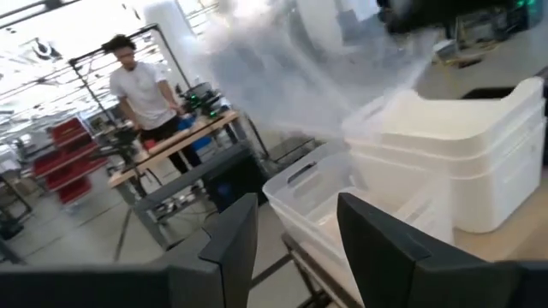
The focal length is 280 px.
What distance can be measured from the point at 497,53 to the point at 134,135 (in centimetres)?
407.3

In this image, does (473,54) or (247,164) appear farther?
(473,54)

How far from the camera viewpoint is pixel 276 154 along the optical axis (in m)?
3.148

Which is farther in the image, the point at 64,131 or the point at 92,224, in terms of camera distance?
the point at 64,131

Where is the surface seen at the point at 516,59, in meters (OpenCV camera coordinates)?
(2.505, -1.015, 2.855)

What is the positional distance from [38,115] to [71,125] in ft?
1.594

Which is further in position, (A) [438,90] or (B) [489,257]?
(A) [438,90]

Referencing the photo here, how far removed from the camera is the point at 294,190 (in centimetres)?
41.4

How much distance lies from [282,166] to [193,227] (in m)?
1.055

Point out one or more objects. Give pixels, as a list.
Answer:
- person (141, 94)
- clear baskets (330, 201)

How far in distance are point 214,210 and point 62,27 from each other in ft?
10.786

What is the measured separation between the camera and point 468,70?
3099 millimetres

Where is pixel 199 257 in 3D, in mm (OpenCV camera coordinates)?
(-17, 21, 59)

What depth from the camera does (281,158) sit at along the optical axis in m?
3.018

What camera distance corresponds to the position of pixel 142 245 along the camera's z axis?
9.296 ft

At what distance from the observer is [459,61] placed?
337.8cm

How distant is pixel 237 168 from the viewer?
2.391 meters

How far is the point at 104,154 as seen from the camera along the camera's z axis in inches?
97.79
